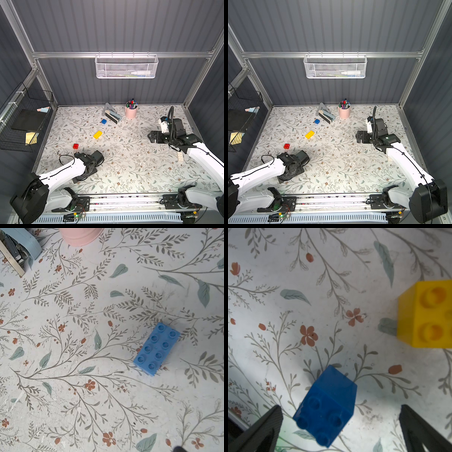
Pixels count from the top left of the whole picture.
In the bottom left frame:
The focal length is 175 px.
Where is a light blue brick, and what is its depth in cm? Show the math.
Position in the image: (157, 349)
Opposite edges: (142, 370), (170, 327)
Size in pixels = sqrt((170 - 142)^2 + (370 - 327)^2) = 51 px
Actual size: about 6.6 cm
Distance from the camera = focal length * actual size / size in pixels = 175 * 6.6 / 51 = 22.6 cm
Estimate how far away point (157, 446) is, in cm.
22.9
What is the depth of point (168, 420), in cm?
23.1
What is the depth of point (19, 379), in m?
0.311
